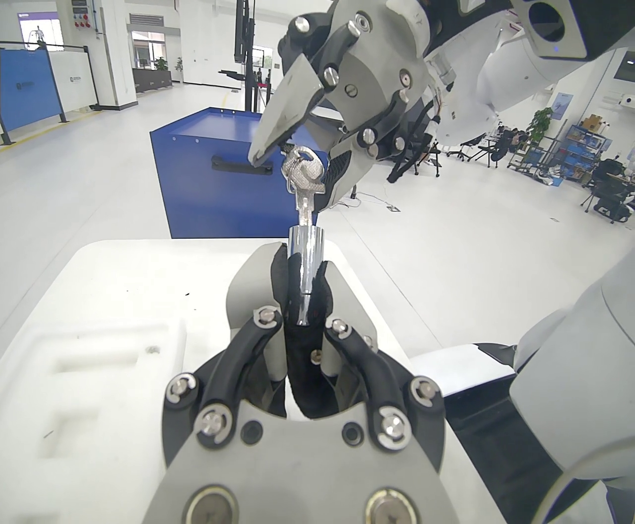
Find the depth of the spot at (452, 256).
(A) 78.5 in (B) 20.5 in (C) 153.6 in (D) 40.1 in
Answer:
A
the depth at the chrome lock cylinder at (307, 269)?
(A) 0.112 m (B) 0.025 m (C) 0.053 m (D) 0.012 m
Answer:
A
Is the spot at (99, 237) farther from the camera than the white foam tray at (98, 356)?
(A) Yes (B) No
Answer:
A
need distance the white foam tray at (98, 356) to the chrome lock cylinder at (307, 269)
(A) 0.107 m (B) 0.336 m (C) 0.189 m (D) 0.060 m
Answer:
B
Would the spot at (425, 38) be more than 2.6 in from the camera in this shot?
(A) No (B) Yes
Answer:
B
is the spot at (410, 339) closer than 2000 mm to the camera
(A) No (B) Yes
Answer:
B
